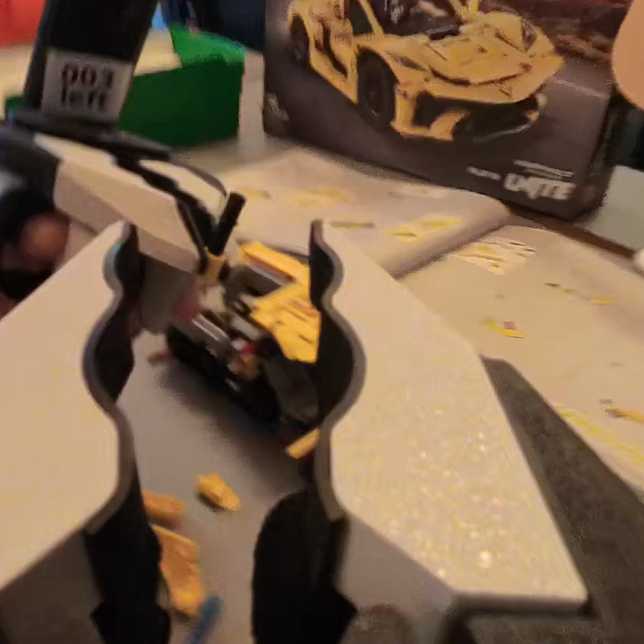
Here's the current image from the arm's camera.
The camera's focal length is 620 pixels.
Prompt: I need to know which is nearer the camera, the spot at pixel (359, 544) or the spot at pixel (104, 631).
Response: The spot at pixel (359, 544).

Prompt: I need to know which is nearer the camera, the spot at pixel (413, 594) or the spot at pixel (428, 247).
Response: The spot at pixel (413, 594).

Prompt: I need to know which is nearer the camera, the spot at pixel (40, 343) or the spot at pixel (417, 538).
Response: The spot at pixel (417, 538).

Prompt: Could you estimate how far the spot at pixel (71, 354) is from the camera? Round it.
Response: 0.09 m.

